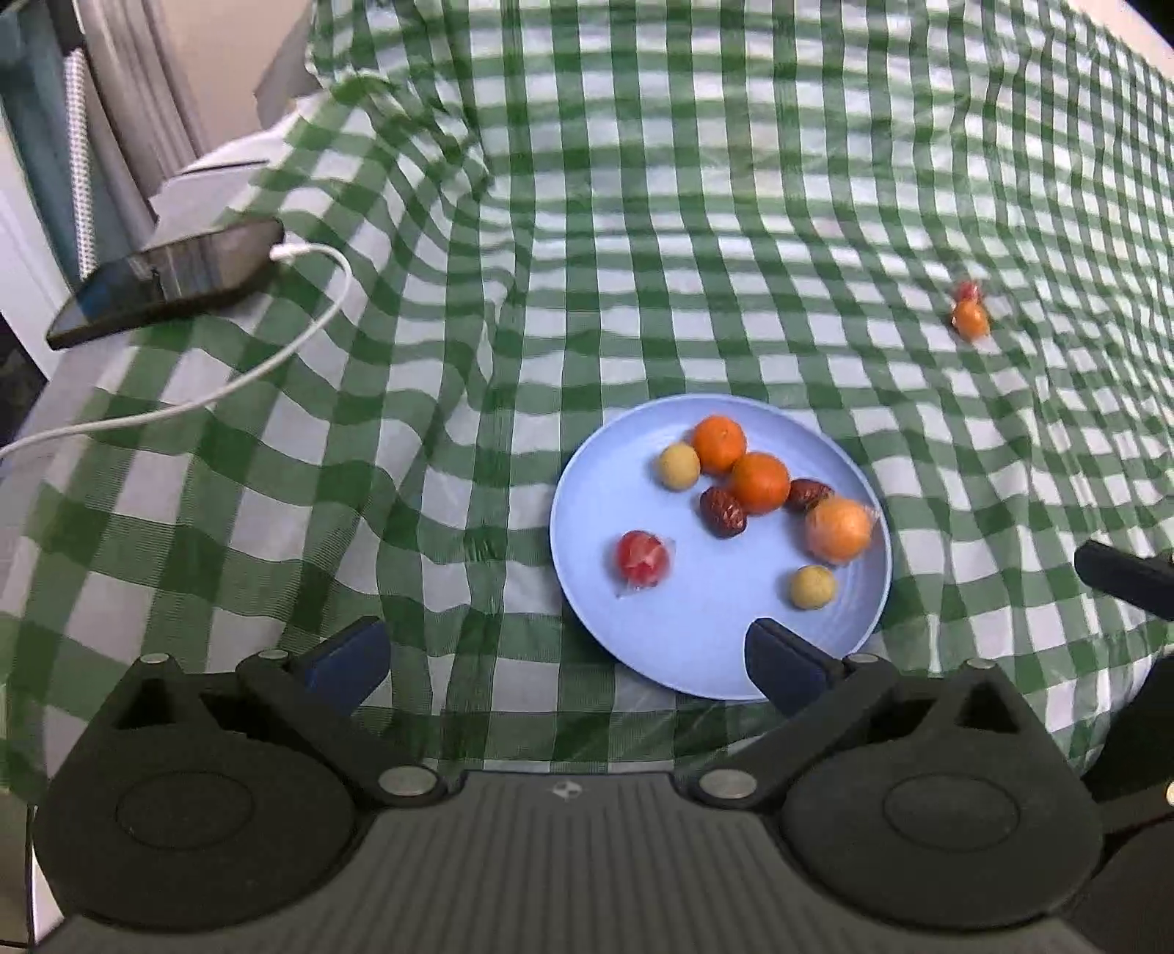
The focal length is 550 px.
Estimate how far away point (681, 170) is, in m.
0.52
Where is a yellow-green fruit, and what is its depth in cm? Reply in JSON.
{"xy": [679, 465], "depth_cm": 32.5}
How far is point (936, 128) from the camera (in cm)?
44.3
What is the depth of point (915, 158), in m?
0.47
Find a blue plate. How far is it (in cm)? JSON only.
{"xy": [679, 630], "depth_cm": 28.4}
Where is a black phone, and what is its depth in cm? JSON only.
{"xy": [210, 269], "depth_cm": 22.8}
